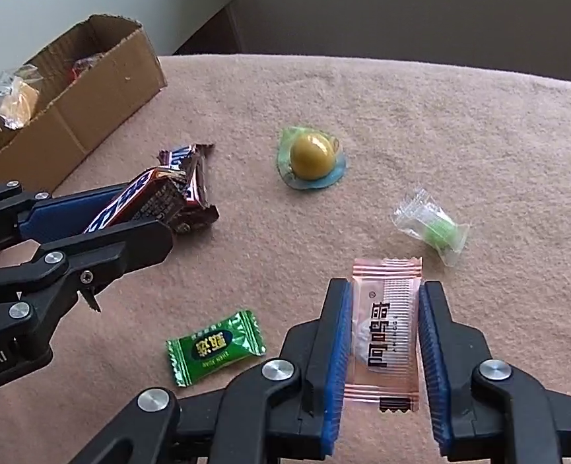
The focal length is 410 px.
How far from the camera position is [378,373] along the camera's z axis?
0.366 ft

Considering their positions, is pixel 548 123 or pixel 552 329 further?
pixel 548 123

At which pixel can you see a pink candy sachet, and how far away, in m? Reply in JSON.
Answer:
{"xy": [385, 333], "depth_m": 0.114}

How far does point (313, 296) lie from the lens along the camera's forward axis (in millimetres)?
192

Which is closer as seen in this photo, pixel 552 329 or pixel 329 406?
pixel 329 406

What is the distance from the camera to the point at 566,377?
0.434ft

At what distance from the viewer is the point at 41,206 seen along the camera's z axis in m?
0.151

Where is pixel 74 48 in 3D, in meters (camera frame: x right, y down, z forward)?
(-0.258, -0.197, 0.392)

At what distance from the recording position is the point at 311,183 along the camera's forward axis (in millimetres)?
230

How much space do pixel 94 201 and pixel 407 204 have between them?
147 mm

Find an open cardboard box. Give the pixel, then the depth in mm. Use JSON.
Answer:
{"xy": [67, 102], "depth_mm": 276}

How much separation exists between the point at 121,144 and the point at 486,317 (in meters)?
0.289

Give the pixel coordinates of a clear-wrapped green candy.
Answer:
(436, 228)

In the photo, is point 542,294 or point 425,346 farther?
point 542,294

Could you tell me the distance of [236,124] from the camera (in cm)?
28.2

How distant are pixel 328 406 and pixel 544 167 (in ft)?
0.629

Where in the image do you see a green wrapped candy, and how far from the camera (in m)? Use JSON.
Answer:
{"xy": [214, 347], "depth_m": 0.184}

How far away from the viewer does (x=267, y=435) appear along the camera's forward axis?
70 mm

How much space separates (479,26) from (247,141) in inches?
22.12

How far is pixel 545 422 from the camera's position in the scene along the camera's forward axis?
5.6cm

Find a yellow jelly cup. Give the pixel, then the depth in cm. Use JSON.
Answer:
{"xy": [311, 159], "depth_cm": 22.4}

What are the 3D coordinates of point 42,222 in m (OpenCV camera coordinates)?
(-0.106, -0.001, 0.153)
